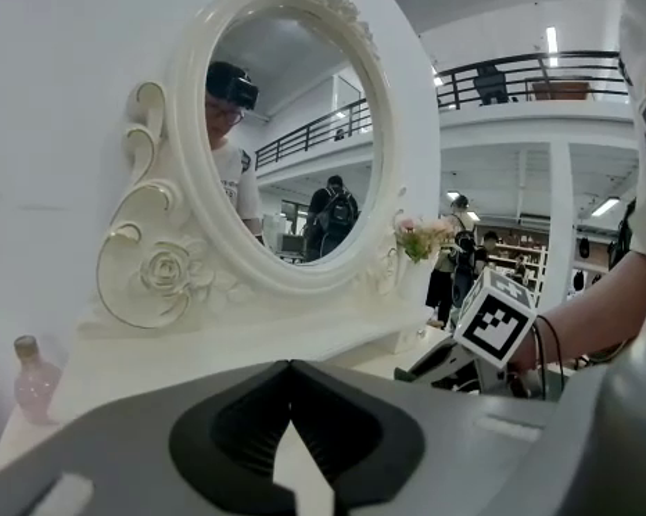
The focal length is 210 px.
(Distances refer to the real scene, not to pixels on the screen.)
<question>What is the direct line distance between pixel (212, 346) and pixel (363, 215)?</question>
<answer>44.6 cm</answer>
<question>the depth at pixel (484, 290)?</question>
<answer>19.5 cm</answer>
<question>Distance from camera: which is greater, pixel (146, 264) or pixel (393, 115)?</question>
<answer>pixel (393, 115)</answer>
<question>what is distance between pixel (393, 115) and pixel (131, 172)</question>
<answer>59.3 cm</answer>
